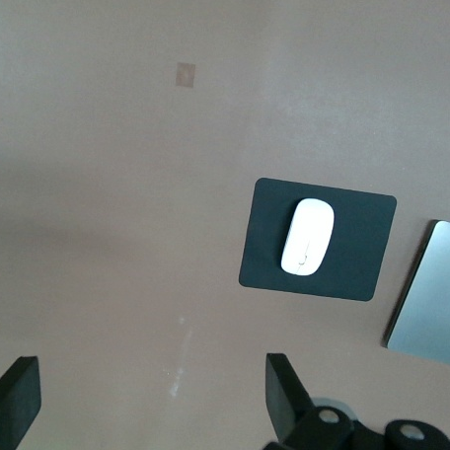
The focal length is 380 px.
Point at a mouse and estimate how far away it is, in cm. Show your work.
Location: (308, 238)
Edges: (297, 274), (319, 200)
Apparent size = √((319 - 297)² + (274 - 200)²) = 77 px
Real size ≈ 10.9 cm
Distance from the camera = focal length × real size / apparent size = 380 × 10.9 / 77 = 53.8 cm
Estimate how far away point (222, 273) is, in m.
0.564
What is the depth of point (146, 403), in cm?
60.8
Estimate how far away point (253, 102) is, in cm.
51.4
